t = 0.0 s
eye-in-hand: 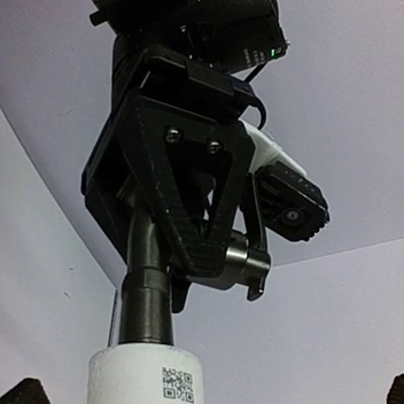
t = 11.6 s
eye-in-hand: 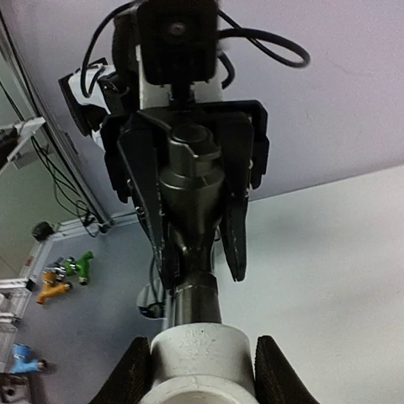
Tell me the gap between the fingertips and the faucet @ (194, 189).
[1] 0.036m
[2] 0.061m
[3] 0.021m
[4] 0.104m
[2]
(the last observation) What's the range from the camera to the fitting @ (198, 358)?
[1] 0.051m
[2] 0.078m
[2]
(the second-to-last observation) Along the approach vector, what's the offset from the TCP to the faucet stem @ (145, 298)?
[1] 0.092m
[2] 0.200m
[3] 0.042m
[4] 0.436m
[3]
